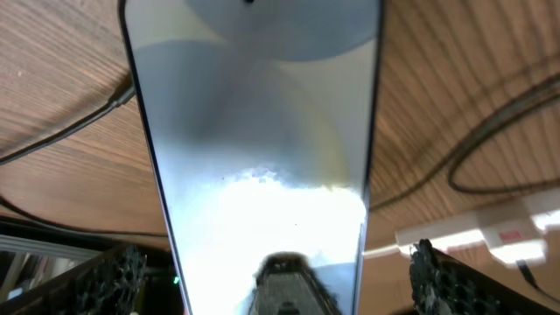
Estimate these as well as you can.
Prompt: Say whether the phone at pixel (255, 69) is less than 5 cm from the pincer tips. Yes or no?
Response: No

